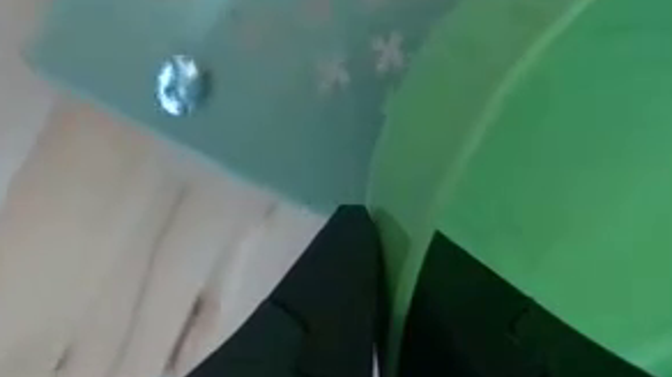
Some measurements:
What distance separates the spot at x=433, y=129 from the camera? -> 96 mm
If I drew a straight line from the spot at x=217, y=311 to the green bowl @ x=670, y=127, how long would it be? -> 184 mm
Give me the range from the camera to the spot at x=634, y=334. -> 150 mm
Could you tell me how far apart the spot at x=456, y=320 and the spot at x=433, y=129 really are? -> 30 mm
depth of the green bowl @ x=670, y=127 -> 136 mm
